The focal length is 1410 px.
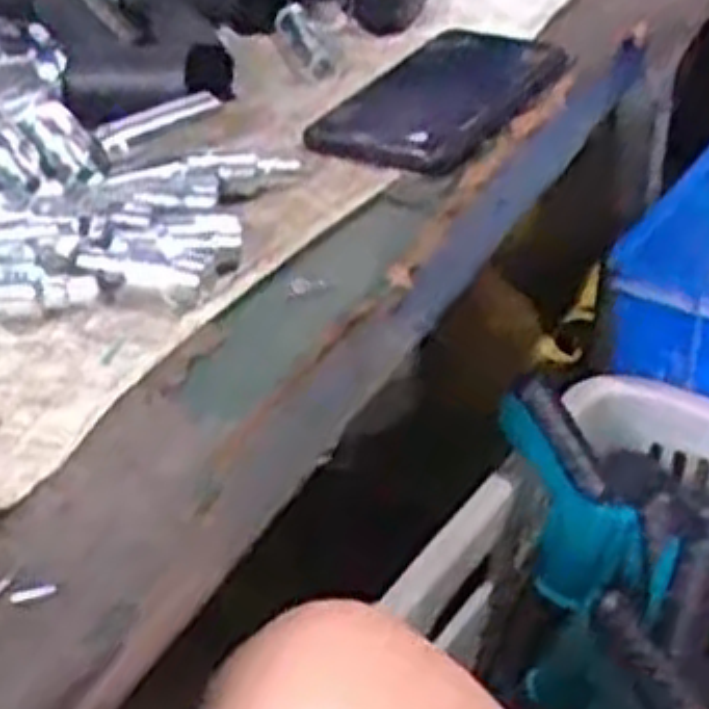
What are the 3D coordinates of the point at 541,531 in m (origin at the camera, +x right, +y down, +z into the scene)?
(0.118, 0.111, 0.889)

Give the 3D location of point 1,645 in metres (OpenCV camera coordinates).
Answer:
(-0.098, 0.081, 0.401)

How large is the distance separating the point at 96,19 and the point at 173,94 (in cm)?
8.5

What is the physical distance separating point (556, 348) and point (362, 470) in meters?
0.180

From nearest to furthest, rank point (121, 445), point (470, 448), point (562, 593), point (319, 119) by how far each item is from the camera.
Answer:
point (121, 445)
point (319, 119)
point (562, 593)
point (470, 448)

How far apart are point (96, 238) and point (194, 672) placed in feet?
1.716

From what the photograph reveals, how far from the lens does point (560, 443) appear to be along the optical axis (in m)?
0.857

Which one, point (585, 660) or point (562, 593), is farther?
point (562, 593)

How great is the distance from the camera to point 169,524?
17.82 inches

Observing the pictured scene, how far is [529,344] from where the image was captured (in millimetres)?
1110

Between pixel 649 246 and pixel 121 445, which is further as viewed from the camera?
pixel 649 246

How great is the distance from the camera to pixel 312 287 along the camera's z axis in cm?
57.3

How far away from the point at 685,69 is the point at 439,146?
20.91 inches

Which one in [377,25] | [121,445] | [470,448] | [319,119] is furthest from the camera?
[470,448]

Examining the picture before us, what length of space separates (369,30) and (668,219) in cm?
51.5

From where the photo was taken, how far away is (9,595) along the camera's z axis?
16.37 inches

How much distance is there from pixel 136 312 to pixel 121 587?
0.148 metres

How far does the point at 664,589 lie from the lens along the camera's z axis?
754 mm

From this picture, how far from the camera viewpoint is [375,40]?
79.7cm

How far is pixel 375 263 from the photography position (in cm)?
58.5

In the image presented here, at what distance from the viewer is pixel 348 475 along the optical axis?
44.13 inches

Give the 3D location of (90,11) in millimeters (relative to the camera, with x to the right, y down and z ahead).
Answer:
(-138, -179, 735)

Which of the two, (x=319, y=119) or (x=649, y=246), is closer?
(x=319, y=119)
